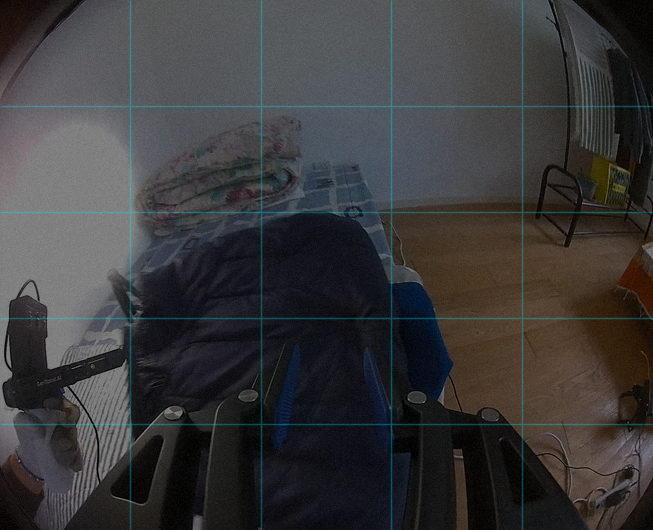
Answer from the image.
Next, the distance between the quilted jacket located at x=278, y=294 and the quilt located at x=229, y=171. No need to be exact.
Roughly 75 cm

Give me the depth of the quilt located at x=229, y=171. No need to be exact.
Roughly 80 cm

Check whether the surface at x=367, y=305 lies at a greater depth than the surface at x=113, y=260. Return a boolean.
False

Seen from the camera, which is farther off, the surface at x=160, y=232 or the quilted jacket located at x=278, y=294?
The surface at x=160, y=232

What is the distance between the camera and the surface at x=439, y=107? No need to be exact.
Roughly 95 cm

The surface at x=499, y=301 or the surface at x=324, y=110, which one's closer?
The surface at x=499, y=301

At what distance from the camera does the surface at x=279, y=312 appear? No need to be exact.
Roughly 23 cm

